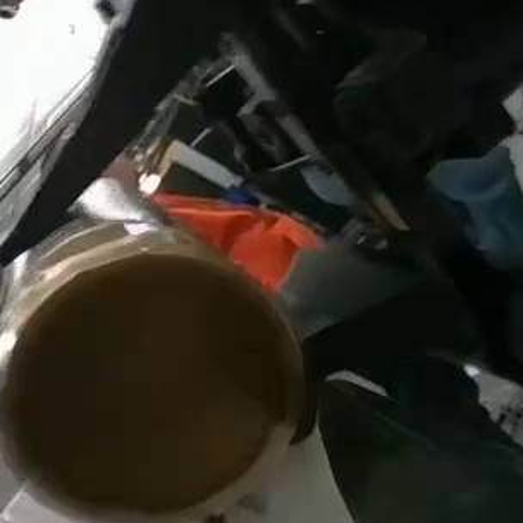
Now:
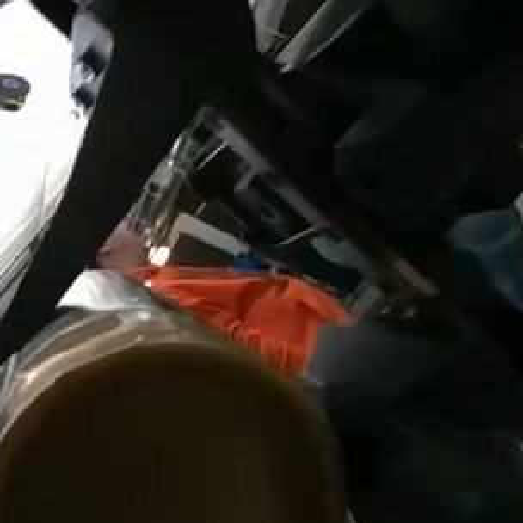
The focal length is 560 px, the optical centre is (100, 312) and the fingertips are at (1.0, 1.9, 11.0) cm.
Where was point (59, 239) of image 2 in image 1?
[79, 145]
